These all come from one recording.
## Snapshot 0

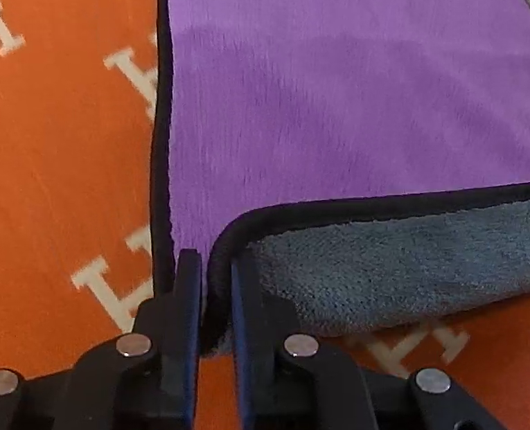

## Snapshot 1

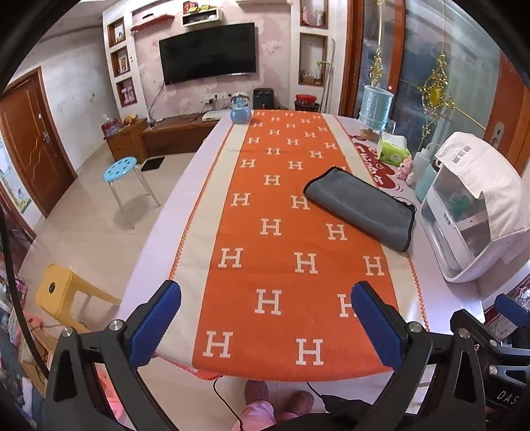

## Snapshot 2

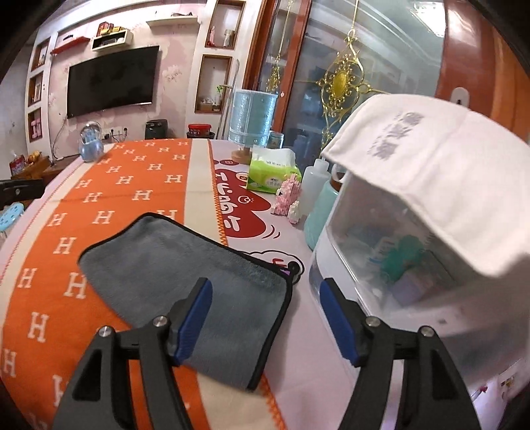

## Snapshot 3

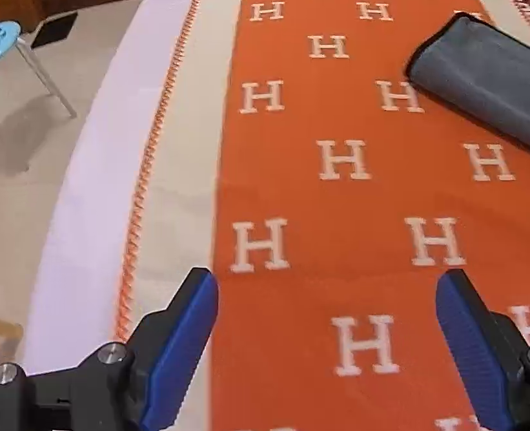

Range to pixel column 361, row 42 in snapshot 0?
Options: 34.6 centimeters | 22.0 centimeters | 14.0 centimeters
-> 22.0 centimeters
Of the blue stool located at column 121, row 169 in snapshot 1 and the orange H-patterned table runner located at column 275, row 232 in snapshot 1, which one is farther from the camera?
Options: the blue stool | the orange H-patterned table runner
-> the blue stool
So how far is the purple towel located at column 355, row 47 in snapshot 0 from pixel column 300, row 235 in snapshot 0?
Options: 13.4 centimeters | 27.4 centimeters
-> 13.4 centimeters
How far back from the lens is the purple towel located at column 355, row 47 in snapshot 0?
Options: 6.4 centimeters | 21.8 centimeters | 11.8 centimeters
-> 21.8 centimeters
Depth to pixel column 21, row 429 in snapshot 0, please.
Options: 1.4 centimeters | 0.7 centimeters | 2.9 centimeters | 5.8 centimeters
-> 5.8 centimeters
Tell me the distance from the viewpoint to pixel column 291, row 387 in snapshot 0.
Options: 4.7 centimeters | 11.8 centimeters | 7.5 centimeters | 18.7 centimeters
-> 7.5 centimeters
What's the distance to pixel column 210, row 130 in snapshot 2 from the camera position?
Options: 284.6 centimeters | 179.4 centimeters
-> 179.4 centimeters
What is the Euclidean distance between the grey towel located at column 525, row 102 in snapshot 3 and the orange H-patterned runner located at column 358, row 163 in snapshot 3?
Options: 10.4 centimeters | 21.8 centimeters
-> 21.8 centimeters
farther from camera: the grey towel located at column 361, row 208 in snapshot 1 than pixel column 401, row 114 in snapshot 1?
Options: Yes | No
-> No
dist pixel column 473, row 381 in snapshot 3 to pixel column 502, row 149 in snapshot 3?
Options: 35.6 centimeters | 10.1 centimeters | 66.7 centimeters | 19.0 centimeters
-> 35.6 centimeters
